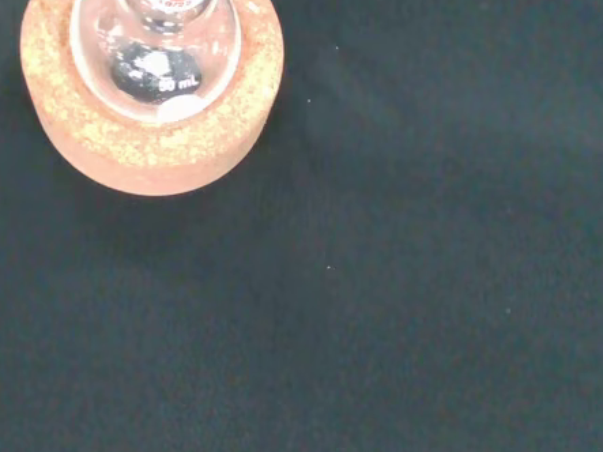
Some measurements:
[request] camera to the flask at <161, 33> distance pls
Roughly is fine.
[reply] Around 22 cm.
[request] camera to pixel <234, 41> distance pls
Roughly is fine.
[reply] Around 24 cm.
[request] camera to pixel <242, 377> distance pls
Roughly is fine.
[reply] Around 26 cm.
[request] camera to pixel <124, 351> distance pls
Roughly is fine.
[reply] Around 25 cm.
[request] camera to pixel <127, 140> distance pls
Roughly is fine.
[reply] Around 24 cm.
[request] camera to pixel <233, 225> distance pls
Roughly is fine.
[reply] Around 27 cm.
